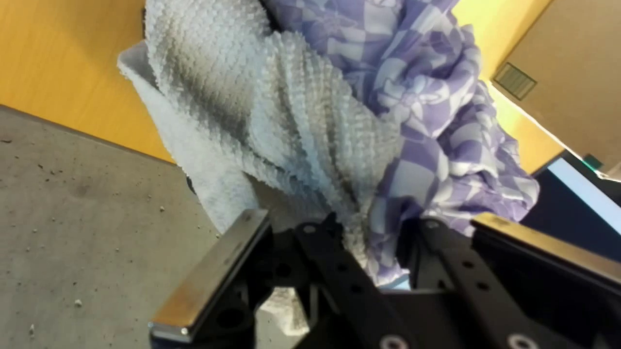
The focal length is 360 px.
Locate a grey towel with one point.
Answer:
(296, 121)

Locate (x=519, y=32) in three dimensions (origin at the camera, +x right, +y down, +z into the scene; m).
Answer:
(0.357, -0.248, 0.614)

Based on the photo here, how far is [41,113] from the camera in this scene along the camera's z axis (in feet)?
1.524

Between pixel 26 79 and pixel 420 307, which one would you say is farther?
pixel 26 79

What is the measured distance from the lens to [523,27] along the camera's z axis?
61.0 cm

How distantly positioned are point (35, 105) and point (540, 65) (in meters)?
0.766

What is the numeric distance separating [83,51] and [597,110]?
717 mm

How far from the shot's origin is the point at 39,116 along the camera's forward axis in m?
0.467

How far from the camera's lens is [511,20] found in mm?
594

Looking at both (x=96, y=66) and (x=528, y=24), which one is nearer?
(x=96, y=66)

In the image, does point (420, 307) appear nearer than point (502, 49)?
Yes

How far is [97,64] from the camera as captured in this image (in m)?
0.444

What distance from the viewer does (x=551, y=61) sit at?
23.39 inches

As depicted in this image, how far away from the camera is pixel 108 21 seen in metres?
0.417

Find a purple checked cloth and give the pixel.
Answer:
(427, 106)

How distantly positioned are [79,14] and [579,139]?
71.0cm

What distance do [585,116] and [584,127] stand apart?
0.058ft

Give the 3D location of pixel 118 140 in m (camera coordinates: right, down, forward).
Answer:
(-0.283, -0.052, 0.521)

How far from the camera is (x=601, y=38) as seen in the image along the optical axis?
0.539 m
